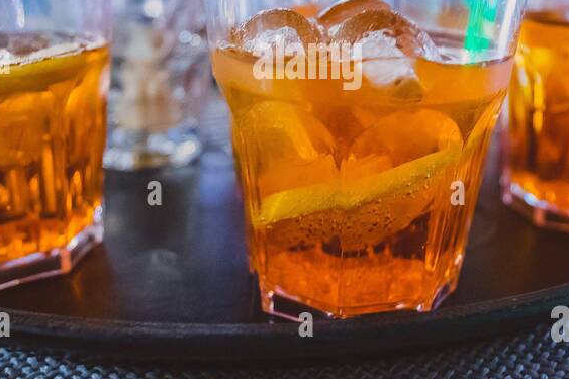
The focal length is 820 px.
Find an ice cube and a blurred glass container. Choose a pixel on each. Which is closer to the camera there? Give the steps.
Ice cube: at (385, 29), depth ~ 21.2 cm
Blurred glass container: at (158, 67), depth ~ 36.2 cm
Depths: 21.2 < 36.2
Answer: ice cube
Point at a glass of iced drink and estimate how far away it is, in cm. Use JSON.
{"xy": [360, 91], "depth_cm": 20.9}
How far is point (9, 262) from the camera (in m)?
0.239
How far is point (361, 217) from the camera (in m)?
0.219
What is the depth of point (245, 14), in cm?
22.8
